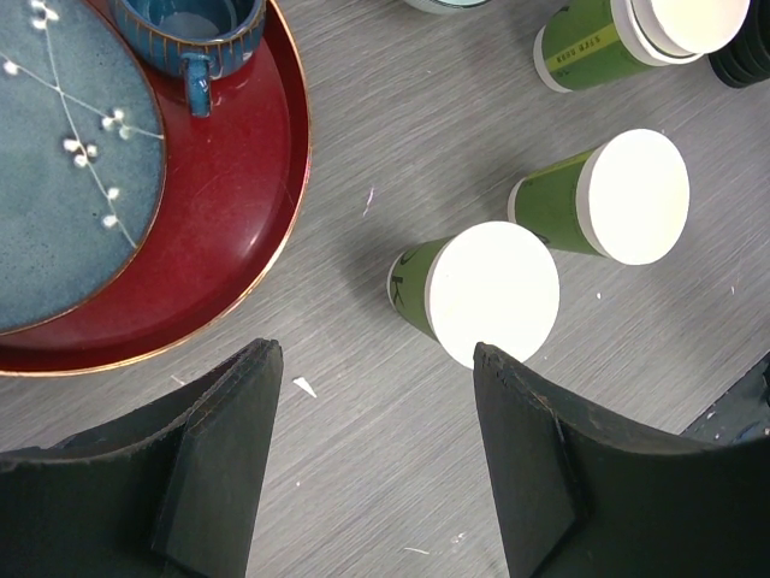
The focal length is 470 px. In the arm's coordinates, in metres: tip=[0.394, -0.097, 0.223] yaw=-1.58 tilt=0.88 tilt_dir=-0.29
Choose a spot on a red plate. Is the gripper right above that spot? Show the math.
Red plate: pixel (238, 161)
Spot straight below the gripper: (287, 305)
Error right in the image: about -0.033 m
Error up in the image: about 0.099 m
Image right, in the arm's axes = (cos(yaw), sin(yaw)) = (cos(-1.58), sin(-1.58)) = (-0.009, -1.000)
Image up, in the arm's axes = (-sin(yaw), cos(yaw)) = (1.000, -0.009)
Move = error right * image right + error up * image up = -0.033 * (-0.009, -1.000) + 0.099 * (1.000, -0.009) = (0.099, 0.032) m
Target = tip + move = (0.394, -0.097) + (0.099, 0.032) = (0.493, -0.065) m
Length of the move = sqrt(0.099^2 + 0.032^2) = 0.104 m
Lined up (within 0.02 m)? 0.104 >= 0.02, so no
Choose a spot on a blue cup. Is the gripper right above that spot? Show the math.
Blue cup: pixel (196, 41)
Spot straight below the gripper: (287, 305)
Error right in the image: about -0.057 m
Error up in the image: about 0.147 m
Image right, in the arm's axes = (cos(yaw), sin(yaw)) = (cos(-1.58), sin(-1.58)) = (-0.009, -1.000)
Image up, in the arm's axes = (-sin(yaw), cos(yaw)) = (1.000, -0.009)
Move = error right * image right + error up * image up = -0.057 * (-0.009, -1.000) + 0.147 * (1.000, -0.009) = (0.148, 0.056) m
Target = tip + move = (0.394, -0.097) + (0.148, 0.056) = (0.542, -0.041) m
Length of the move = sqrt(0.148^2 + 0.056^2) = 0.158 m
Lined up (within 0.02 m)? 0.158 >= 0.02, so no
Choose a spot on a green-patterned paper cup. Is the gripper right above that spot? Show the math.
Green-patterned paper cup: pixel (592, 42)
Spot straight below the gripper: (287, 305)
Error right in the image: about 0.204 m
Error up in the image: about 0.187 m
Image right, in the arm's axes = (cos(yaw), sin(yaw)) = (cos(-1.58), sin(-1.58)) = (-0.009, -1.000)
Image up, in the arm's axes = (-sin(yaw), cos(yaw)) = (1.000, -0.009)
Move = error right * image right + error up * image up = 0.204 * (-0.009, -1.000) + 0.187 * (1.000, -0.009) = (0.185, -0.206) m
Target = tip + move = (0.394, -0.097) + (0.185, -0.206) = (0.579, -0.303) m
Length of the move = sqrt(0.185^2 + (-0.206)^2) = 0.277 m
Lined up (within 0.02 m)? 0.277 >= 0.02, so no
